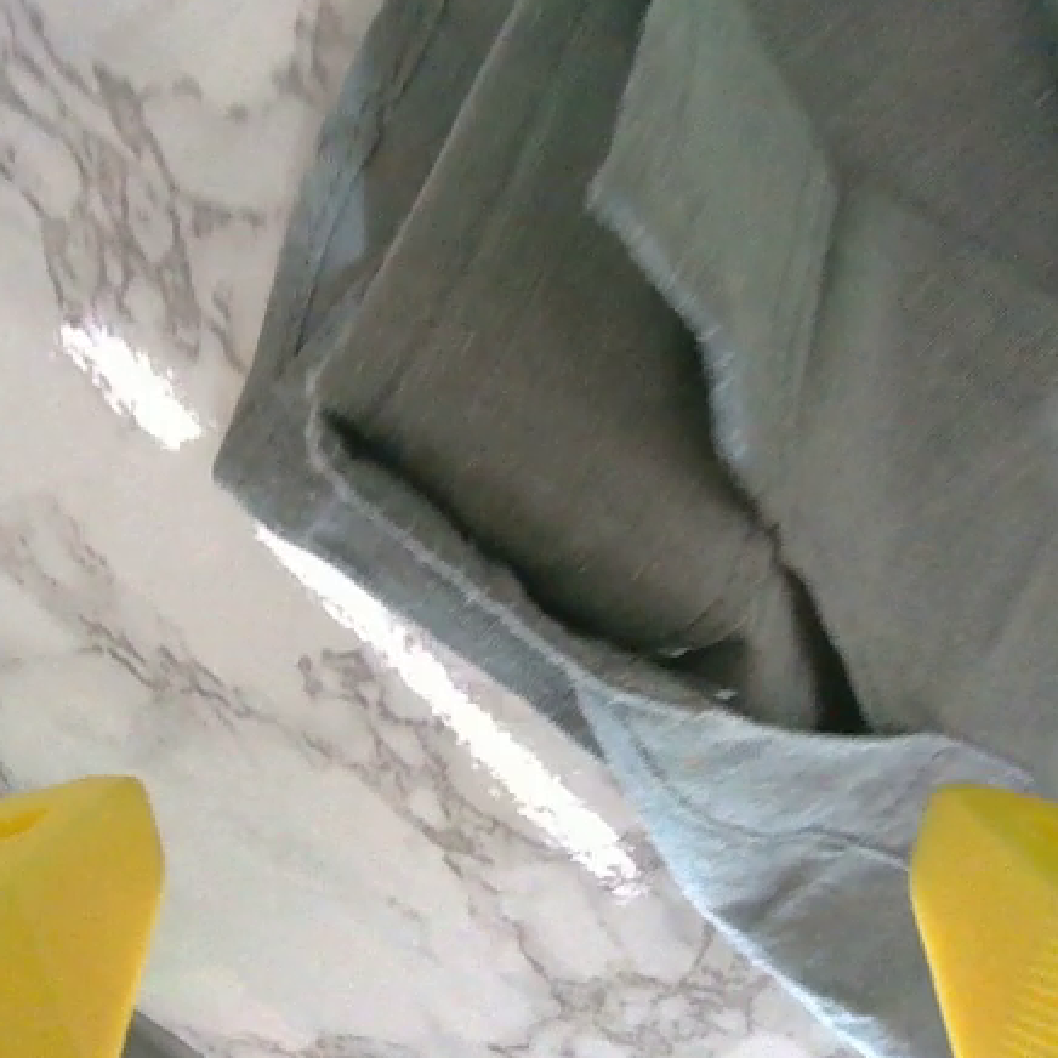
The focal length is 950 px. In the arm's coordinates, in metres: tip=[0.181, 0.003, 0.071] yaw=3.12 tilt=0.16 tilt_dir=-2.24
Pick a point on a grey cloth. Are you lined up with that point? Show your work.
Grey cloth: pixel (1044, 542)
Spot straight below the gripper: (500, 575)
Offset right in the picture ≈ 0.086 m
Offset up in the picture ≈ 0.006 m
Picture right, in the arm's axes = (cos(yaw), sin(yaw)) = (cos(3.12), sin(3.12)) = (-1.000, 0.022)
Picture up, in the arm's axes = (-sin(yaw), cos(yaw)) = (-0.022, -1.000)
Move = offset right · picture right + offset up · picture up = 0.086 · (-1.000, 0.022) + 0.006 · (-0.022, -1.000) = (-0.086, -0.004) m
Goal = tip + move = (0.181, 0.003) + (-0.086, -0.004) = (0.095, -0.001) m
Distance to move = √((-0.086)² + (-0.004)²) = 0.086 m
Lined up (within 0.02 m)? 0.086 ≥ 0.02, so no
